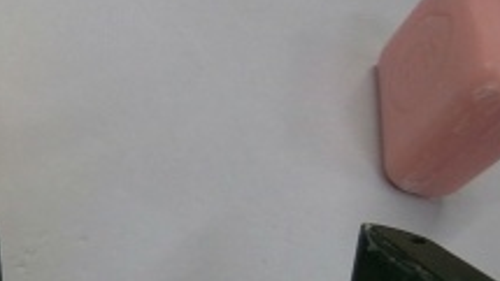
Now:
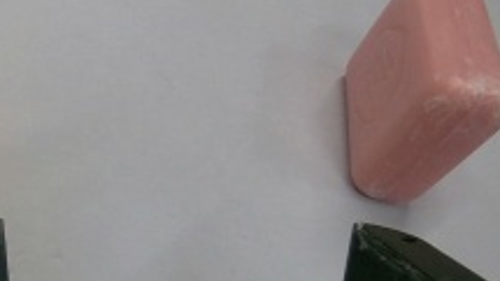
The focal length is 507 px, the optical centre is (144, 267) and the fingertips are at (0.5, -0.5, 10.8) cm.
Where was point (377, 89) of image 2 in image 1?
[417, 78]
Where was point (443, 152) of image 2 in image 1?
[488, 143]
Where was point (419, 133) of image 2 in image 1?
[465, 123]
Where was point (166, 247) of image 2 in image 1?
[195, 234]
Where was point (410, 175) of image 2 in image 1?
[450, 167]
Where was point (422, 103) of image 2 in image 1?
[470, 91]
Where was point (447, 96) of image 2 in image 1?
[499, 84]
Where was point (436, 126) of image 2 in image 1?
[484, 116]
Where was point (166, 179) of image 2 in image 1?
[194, 164]
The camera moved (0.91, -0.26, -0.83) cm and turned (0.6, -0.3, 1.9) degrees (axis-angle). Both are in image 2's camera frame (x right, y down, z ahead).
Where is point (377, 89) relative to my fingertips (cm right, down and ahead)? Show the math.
In image 1: (417, 78)
Lens distortion: small
Corrected for the turn = (417, 78) rotated by (-0.6, 0.3, -1.9) degrees = (413, 75)
Parallax in x = 413 - 377 = 36 px
Pixels from centre = 413 - 144 = 269 px
Depth = (focal length * move right - pixels from centre * move ahead) / parallax = (507 * 0.91 - 269 * (-0.83)) / 36 = (461.37 - (-223.27)) / 36 = 684.64 / 36 = 19.0 cm
Right of the camera = (x - centre x) * depth / focal length = (377 - 144) * 19.0 / 507 = 8.7 cm
Down from the camera = (y - centre y) * depth / focal length = (89 - 267) * 19.0 / 507 = -6.7 cm
Offset = (right, down, depth) - fingertips = (8.7, -6.7, 19.0) - (0.5, -0.5, 10.8) = (8.2, -6.2, 8.2) cm
Between the fingers? no
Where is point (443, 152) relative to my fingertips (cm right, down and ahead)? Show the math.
In image 1: (488, 143)
Lens distortion: small
Corrected for the turn = (488, 143) rotated by (-0.6, 0.3, -1.9) degrees = (487, 137)
Parallax in x = 487 - 443 = 44 px
Pixels from centre = 487 - 144 = 343 px
Depth = (focal length * move right - pixels from centre * move ahead) / parallax = (507 * 0.91 - 343 * (-0.83)) / 44 = (461.37 - (-284.69)) / 44 = 746.06 / 44 = 17.0 cm
Right of the camera = (x - centre x) * depth / focal length = (443 - 144) * 17.0 / 507 = 10.0 cm
Down from the camera = (y - centre y) * depth / focal length = (152 - 267) * 17.0 / 507 = -3.9 cm
Offset = (right, down, depth) - fingertips = (10.0, -3.9, 17.0) - (0.5, -0.5, 10.8) = (9.5, -3.4, 6.2) cm
Between the fingers? no
